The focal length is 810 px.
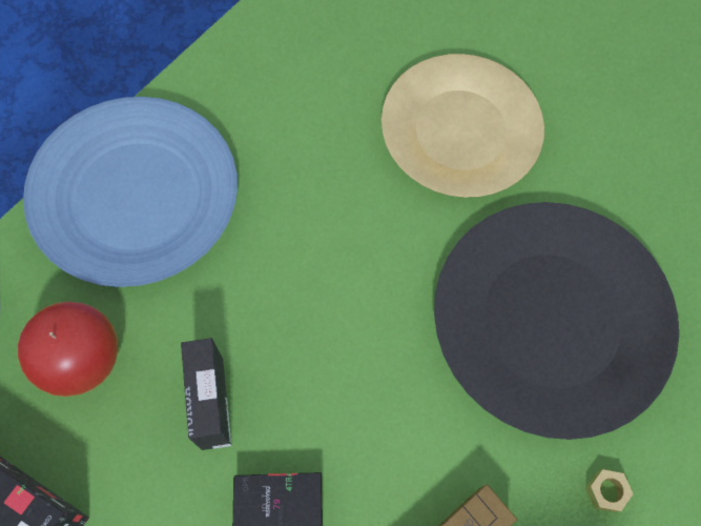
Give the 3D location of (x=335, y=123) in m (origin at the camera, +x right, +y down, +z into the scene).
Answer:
(-0.015, -0.144, 0.836)

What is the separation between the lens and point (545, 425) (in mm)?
712

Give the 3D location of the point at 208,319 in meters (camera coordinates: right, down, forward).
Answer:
(-0.132, 0.053, 0.760)

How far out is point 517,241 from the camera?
783mm

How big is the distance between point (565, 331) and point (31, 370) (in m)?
0.47

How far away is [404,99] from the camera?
83.4 centimetres

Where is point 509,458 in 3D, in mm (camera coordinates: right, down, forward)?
(142, 174, 719)

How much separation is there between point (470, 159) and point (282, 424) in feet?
1.06

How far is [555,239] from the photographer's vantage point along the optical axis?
0.79 meters

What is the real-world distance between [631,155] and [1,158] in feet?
3.91

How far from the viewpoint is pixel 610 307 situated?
0.77 metres

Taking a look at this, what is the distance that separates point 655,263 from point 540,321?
0.12m

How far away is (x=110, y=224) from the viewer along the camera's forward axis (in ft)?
2.58

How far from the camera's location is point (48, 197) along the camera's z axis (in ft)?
2.58

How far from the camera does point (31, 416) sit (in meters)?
0.72

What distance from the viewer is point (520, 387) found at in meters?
0.73
